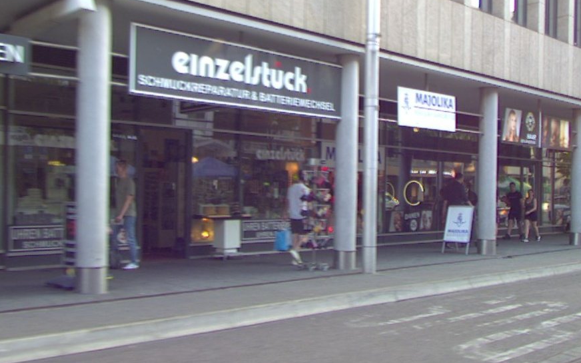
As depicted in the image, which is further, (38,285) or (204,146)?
(204,146)

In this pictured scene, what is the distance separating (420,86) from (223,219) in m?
4.87

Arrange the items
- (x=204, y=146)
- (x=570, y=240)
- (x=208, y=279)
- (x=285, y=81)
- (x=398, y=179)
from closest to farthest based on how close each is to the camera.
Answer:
(x=208, y=279) → (x=285, y=81) → (x=570, y=240) → (x=204, y=146) → (x=398, y=179)

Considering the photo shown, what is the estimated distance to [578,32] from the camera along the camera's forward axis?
62.5 feet

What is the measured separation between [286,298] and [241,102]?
360 centimetres

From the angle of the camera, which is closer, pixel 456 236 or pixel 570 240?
pixel 456 236

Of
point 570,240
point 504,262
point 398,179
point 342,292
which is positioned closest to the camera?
point 342,292

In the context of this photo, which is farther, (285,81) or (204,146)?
(204,146)

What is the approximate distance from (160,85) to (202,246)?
16.7 feet

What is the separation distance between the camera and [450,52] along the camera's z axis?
1385 cm

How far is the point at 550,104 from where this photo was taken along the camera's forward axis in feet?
63.8

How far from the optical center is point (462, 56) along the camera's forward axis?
1415cm

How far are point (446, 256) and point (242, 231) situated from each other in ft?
14.5

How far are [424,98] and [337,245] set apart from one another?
3.81 m

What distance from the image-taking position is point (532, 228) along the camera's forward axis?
2037 cm

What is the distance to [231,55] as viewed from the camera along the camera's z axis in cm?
1029

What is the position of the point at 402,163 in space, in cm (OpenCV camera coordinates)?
(394, -60, 2372)

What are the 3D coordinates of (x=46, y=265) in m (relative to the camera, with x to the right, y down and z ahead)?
(-4.28, 1.41, 11.39)

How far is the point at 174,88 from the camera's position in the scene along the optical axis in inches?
378

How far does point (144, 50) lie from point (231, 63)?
1527 mm

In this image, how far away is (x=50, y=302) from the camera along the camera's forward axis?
25.8 feet

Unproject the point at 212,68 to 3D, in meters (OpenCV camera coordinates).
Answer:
(-1.20, -1.66, 10.08)

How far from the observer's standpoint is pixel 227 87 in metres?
10.2
